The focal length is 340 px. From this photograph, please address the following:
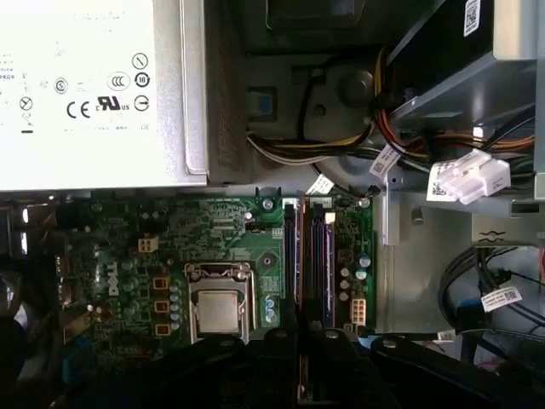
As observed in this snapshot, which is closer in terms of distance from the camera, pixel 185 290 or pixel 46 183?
pixel 46 183

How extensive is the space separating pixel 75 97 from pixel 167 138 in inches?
1.33

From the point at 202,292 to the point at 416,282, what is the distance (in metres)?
0.17

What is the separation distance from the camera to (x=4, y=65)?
0.11 meters

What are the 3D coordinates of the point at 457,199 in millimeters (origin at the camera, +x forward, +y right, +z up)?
(151, 84, 4)

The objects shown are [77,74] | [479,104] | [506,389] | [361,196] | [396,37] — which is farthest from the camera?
[361,196]

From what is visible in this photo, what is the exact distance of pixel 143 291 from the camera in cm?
26.2

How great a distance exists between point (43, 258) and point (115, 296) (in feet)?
0.25

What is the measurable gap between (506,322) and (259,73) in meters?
0.27

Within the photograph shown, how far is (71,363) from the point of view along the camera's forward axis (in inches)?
9.62

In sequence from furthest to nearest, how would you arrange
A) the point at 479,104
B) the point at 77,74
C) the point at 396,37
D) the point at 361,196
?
the point at 361,196
the point at 396,37
the point at 479,104
the point at 77,74

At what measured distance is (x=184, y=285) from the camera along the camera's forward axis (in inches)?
10.18

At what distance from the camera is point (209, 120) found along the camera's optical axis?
112 millimetres

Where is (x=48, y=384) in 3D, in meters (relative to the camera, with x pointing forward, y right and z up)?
(0.207, -0.139, -0.110)

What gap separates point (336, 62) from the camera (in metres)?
0.26

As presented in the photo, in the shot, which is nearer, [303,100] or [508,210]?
[508,210]

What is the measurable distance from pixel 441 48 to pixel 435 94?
0.061 feet

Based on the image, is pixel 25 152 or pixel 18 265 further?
pixel 18 265

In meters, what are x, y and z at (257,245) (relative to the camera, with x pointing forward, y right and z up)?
(0.257, -0.012, -0.029)

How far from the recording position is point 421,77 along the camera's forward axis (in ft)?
0.54

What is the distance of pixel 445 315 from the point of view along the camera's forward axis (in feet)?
0.86

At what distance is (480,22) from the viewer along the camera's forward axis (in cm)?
11.2

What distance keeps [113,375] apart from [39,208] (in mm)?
145
